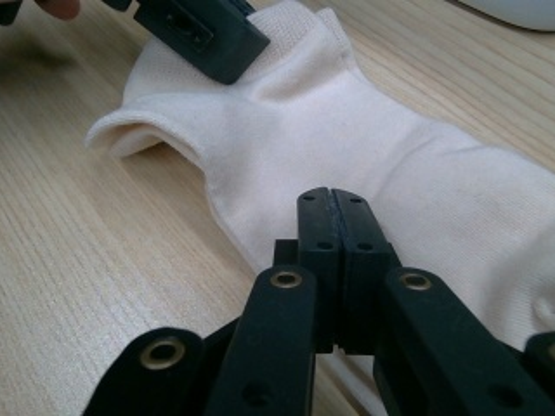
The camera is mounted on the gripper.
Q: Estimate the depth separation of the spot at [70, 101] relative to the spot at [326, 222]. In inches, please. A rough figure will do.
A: 3
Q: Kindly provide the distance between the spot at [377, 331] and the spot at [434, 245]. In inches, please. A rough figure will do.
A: 1
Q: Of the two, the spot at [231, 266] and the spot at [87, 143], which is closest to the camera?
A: spot at [231, 266]
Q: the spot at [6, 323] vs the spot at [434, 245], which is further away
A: spot at [6, 323]
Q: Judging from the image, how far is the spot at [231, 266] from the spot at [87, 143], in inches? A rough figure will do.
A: 3
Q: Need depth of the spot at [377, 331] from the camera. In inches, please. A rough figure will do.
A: 3
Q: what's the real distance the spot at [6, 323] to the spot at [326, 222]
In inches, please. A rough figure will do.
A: 4
